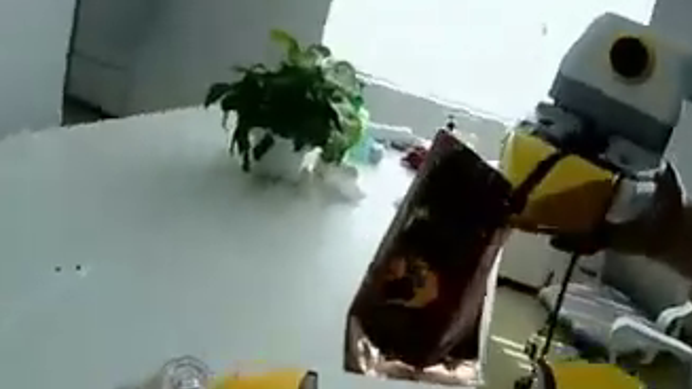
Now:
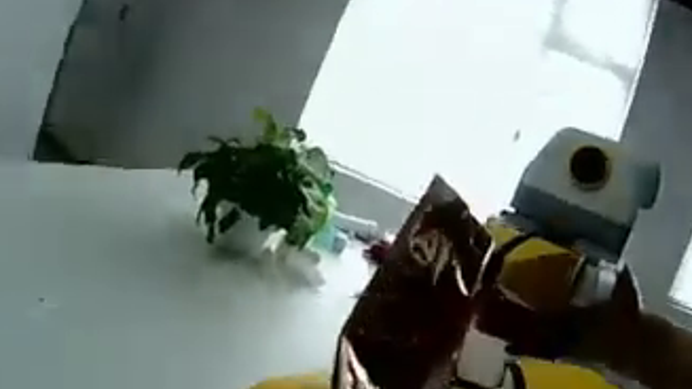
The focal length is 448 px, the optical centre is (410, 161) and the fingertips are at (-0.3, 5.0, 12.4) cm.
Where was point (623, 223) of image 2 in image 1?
[665, 120]
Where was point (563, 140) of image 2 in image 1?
[602, 28]
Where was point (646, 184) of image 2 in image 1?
[691, 78]
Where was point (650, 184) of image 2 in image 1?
out of view
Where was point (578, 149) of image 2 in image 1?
[618, 39]
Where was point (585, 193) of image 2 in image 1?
[626, 87]
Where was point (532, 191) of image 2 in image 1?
[571, 82]
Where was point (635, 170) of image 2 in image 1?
[680, 63]
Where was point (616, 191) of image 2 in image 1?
[660, 85]
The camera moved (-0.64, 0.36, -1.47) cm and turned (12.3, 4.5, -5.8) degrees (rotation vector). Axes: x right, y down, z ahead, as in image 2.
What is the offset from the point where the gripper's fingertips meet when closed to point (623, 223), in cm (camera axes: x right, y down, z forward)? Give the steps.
In image 1: (665, 120)
Lens distortion: too large to triangulate
Depth by eye ≈ 22.9 cm
Right of the camera ≈ 11.9 cm
Down from the camera ≈ 3.4 cm
Offset = (right, down, depth) - fingertips = (11.9, 3.4, 22.9) - (-0.3, 5.0, 12.4) = (12.2, -1.6, 10.5) cm
Would closing now pinch that exact spot? no
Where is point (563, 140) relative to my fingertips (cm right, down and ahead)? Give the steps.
In image 1: (602, 28)
Lens distortion: too large to triangulate
Depth by eye ≈ 26.4 cm
Right of the camera ≈ 9.4 cm
Down from the camera ≈ -1.3 cm
Offset = (right, down, depth) - fingertips = (9.4, -1.3, 26.4) - (-0.3, 5.0, 12.4) = (9.7, -6.3, 14.0) cm
Would closing now pinch that exact spot? no
